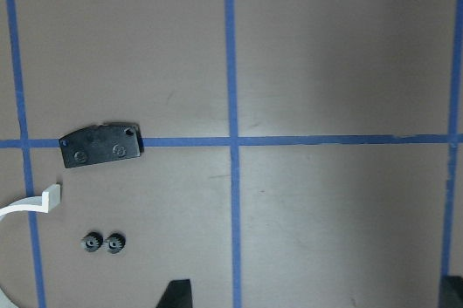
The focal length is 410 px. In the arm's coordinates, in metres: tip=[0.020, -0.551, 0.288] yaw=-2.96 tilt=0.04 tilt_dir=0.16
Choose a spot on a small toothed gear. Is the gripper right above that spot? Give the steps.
Small toothed gear: pixel (92, 242)
Spot straight below the gripper: (305, 162)
Gap right in the image ≈ -0.252 m
Gap up in the image ≈ -0.091 m
Image right, in the arm's axes = (cos(yaw), sin(yaw)) = (cos(-2.96), sin(-2.96)) = (-0.984, -0.181)
Image up, in the arm's axes = (-sin(yaw), cos(yaw)) = (0.181, -0.984)
Move = gap right × image right + gap up × image up = -0.252 × (-0.984, -0.181) + (-0.091) × (0.181, -0.984) = (0.231, 0.135) m
New position = tip + move = (0.020, -0.551) + (0.231, 0.135) = (0.251, -0.416) m
Length of the move = √(0.231² + 0.135²) = 0.268 m
Lined up (within 0.02 m)? 0.268 ≥ 0.02, so no
